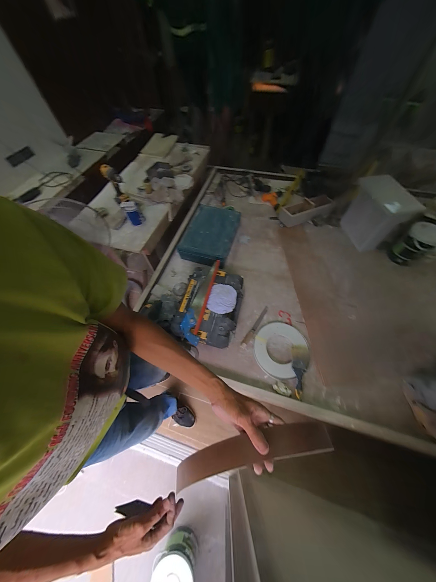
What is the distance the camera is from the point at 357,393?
0.872 metres

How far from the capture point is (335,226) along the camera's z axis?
1.477 m

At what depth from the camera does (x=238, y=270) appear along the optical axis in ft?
4.075

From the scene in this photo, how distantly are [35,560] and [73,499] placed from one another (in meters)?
1.071

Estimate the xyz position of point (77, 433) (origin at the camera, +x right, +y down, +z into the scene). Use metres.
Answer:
(-0.169, 0.171, 0.223)

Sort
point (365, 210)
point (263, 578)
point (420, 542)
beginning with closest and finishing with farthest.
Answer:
point (263, 578)
point (420, 542)
point (365, 210)

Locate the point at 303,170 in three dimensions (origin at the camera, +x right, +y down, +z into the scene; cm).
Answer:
(90.2, -126.2, 195.0)

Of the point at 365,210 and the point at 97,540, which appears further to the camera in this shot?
the point at 365,210

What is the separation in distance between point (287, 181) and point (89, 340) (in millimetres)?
2051

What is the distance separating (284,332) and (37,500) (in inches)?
38.50

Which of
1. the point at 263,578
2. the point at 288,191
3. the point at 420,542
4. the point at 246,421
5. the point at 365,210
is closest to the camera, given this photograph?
the point at 246,421

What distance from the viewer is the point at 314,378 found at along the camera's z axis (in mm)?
925

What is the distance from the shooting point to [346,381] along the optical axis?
0.902 m

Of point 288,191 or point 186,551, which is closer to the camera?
point 186,551

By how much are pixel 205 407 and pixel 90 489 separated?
743mm

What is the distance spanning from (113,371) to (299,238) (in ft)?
4.574

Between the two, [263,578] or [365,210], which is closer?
[263,578]

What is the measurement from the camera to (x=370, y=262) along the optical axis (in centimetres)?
129.8

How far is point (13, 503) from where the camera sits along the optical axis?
0.179m

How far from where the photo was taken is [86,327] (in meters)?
0.231

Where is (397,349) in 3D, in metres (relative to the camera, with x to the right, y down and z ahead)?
(1.016, 0.328, 1.049)

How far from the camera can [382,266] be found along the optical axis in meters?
1.279

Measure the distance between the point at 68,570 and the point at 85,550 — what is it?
0.025 metres
